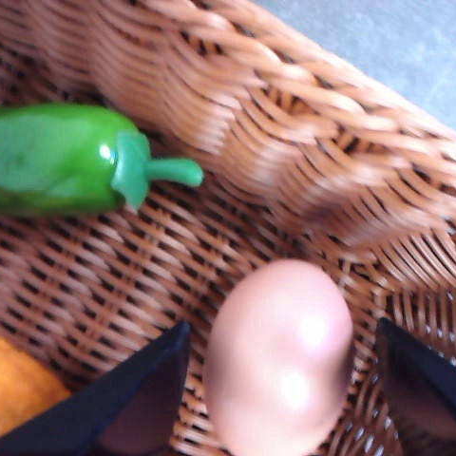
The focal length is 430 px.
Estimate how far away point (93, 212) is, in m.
0.12
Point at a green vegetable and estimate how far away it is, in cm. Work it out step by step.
Location: (52, 159)
Edge pixels: (86, 105), (89, 213)
Size in the image = √((89 − 86)² + (213 − 105)²) = 108 px
Actual size ≈ 2.9 cm
Depth = focal length × actual size / size in the image = 430 × 2.9 / 108 = 11.5 cm
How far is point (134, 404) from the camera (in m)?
0.09
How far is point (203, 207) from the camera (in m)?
0.15
